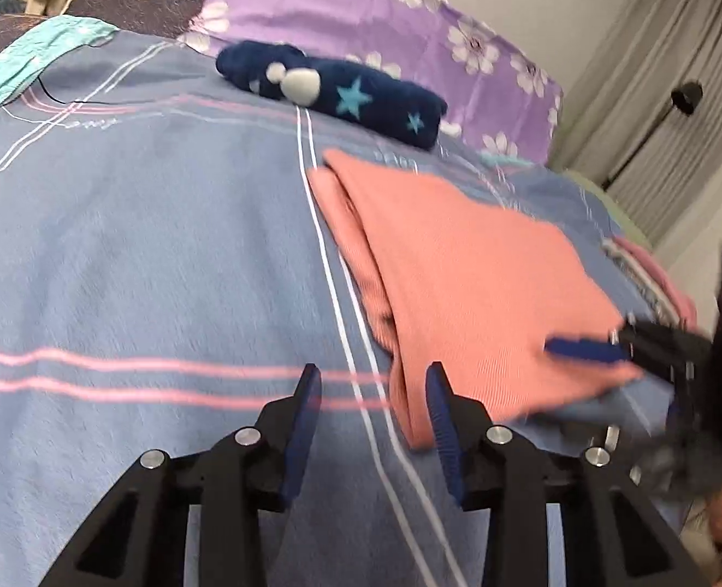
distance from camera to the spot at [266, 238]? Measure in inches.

about 7.8 inches

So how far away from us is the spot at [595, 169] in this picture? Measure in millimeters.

about 1282 millimeters

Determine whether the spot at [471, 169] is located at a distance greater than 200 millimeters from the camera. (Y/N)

Y

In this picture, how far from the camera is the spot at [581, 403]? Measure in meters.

about 0.215 meters

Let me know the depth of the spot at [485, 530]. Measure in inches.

about 4.7 inches

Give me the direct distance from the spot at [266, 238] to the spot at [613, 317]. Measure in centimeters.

about 40.9 centimeters

